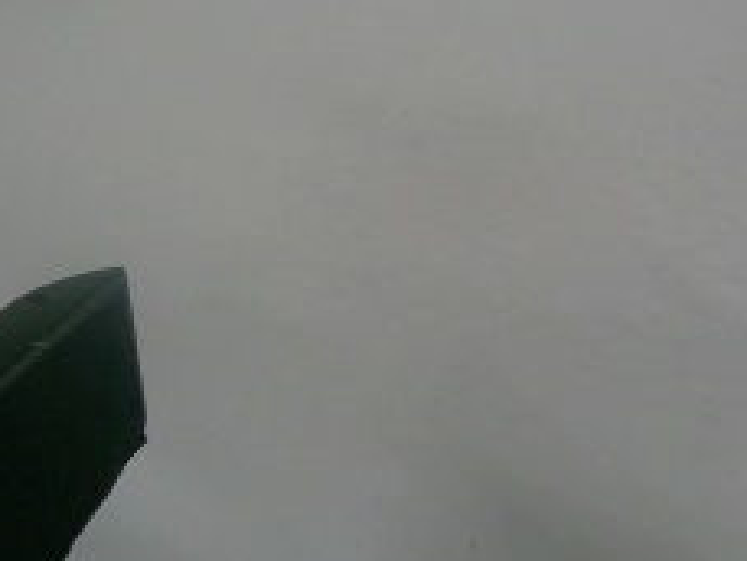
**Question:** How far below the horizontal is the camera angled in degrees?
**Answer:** 62 deg

